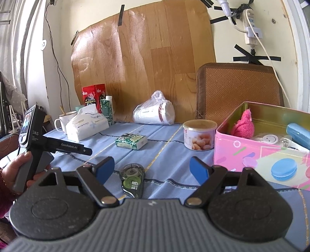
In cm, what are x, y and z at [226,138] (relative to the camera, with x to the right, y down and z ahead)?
(12.6, 2.3, 21.7)

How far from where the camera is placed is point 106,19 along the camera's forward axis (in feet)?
1.837

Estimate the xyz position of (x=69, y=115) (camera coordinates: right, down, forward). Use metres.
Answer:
(-0.329, -0.034, 0.523)

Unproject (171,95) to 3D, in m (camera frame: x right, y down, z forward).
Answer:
(0.086, -0.118, 0.590)

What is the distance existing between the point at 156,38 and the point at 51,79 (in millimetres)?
670

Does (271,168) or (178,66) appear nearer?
(271,168)

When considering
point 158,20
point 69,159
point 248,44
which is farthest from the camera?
point 158,20

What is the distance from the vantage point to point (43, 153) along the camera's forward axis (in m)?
0.234

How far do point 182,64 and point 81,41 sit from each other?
0.574 meters

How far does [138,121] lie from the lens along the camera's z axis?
0.573 m

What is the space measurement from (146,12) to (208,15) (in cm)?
26.7

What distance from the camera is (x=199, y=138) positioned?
304 mm

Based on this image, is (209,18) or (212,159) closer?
(212,159)

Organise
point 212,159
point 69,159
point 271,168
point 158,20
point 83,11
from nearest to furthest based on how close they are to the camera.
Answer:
point 271,168
point 212,159
point 69,159
point 158,20
point 83,11

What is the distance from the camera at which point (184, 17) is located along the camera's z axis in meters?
0.451

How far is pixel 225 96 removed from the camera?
1.533 feet

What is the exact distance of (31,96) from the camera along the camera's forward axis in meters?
0.785

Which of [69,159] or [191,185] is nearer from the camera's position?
[191,185]

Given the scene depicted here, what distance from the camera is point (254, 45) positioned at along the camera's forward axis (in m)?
0.381

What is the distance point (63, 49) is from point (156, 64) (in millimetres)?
645

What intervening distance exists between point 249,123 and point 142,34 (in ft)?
1.764

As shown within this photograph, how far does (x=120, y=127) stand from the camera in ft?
1.825

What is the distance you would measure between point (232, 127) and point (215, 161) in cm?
12.2
